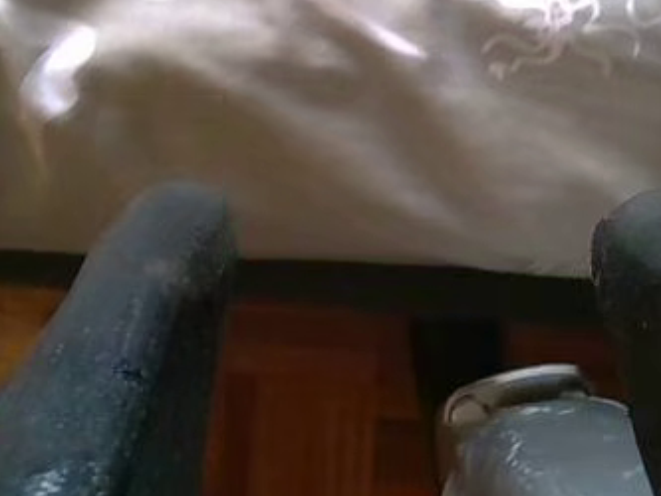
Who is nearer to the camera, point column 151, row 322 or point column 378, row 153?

Point column 151, row 322.

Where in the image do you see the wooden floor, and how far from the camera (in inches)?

column 312, row 469, 28.6 inches

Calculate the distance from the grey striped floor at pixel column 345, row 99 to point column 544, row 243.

No grey striped floor visible.

